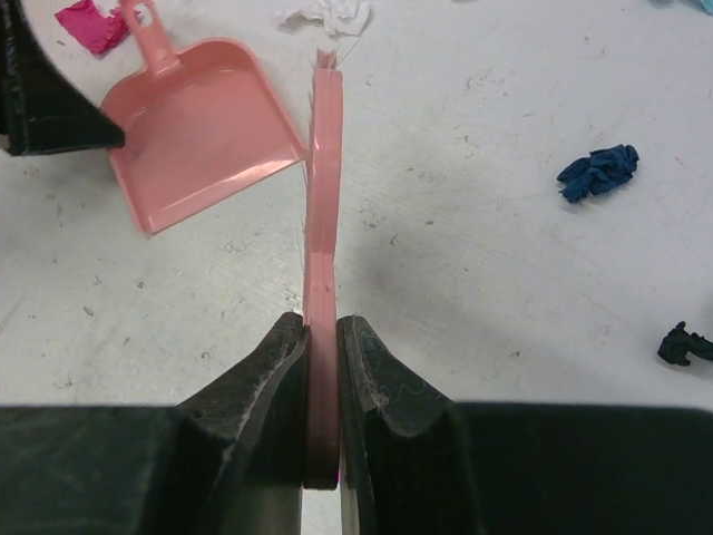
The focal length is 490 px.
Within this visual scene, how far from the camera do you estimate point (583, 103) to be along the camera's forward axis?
36.7cm

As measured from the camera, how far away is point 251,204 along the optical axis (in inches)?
14.58

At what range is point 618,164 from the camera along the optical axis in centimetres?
32.9

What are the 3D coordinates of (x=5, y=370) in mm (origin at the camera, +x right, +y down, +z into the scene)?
(-265, 78, 348)

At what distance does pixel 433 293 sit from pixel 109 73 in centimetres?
35.4

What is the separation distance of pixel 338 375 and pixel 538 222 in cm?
26.1

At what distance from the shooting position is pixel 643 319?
0.314m

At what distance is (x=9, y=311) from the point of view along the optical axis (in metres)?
0.363

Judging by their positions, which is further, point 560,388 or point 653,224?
point 653,224

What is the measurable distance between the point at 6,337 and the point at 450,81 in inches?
15.75

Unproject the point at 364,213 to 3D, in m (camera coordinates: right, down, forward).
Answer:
(0.006, -0.040, 0.357)

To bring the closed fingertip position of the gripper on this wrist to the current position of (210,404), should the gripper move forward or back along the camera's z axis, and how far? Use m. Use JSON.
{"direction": "back", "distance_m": 0.071}

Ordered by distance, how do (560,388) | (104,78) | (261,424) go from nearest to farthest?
(261,424)
(560,388)
(104,78)

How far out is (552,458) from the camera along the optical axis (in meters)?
0.031

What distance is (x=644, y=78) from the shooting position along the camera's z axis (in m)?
0.368

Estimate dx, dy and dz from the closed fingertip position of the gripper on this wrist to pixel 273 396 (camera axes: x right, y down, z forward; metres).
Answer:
(-0.003, 0.004, -0.067)

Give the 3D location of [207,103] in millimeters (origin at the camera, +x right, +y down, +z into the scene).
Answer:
(-127, -140, 404)

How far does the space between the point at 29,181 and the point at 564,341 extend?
44.1cm

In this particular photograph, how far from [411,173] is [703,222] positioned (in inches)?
7.74

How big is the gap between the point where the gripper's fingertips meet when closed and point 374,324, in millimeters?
184

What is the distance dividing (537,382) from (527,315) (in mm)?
43

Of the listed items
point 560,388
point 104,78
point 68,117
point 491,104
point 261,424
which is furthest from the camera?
point 104,78

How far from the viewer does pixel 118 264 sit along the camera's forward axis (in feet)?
1.201

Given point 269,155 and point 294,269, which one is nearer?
point 294,269

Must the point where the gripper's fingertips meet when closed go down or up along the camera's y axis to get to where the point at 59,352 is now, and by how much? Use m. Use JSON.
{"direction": "down", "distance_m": 0.046}

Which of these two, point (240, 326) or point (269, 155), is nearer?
point (240, 326)

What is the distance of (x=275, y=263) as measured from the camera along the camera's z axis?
35.2 centimetres
